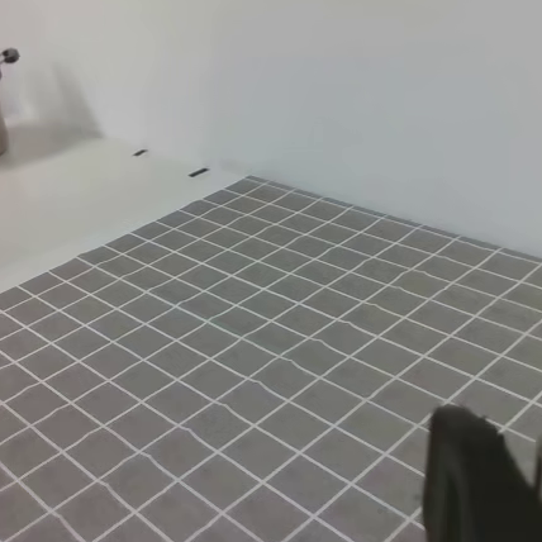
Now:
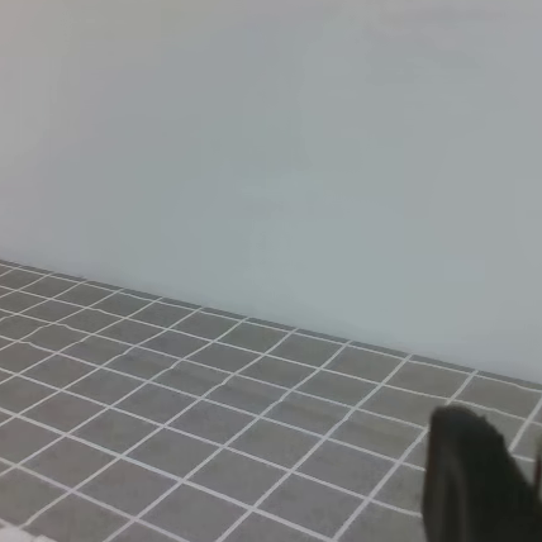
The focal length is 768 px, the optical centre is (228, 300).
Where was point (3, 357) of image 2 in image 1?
[384, 300]
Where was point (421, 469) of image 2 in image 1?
out of view
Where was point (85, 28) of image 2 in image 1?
[462, 7]
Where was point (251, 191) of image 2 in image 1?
out of view
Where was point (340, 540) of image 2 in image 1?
out of view
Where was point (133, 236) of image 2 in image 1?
[477, 191]
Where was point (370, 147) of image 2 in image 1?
out of view
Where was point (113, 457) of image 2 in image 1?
[525, 402]
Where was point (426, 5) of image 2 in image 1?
out of view
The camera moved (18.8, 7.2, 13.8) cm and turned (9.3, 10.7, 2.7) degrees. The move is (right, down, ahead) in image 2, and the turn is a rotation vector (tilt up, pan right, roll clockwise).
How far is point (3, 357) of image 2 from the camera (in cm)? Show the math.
Same point in image 1: (384, 300)
Lens distortion: small
With the camera's turn undone = (384, 300) rotated by (-9.3, -10.7, -2.7) degrees = (242, 421)
Disparity in x = 242 − 3 = 239 px
Pixels from centre = 242 − 228 = 14 px
Depth = (focal length × move right − pixels from centre × move ahead) / disparity = (768 × 18.8 − 14 × 13.8) / 239 = (14438.4 − 193.2) / 239 = 14245.2 / 239 = 59.6 cm
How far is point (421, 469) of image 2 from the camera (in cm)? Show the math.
Same point in image 1: out of view, so can't triangulate
Estimated depth ≈ 43.3 cm
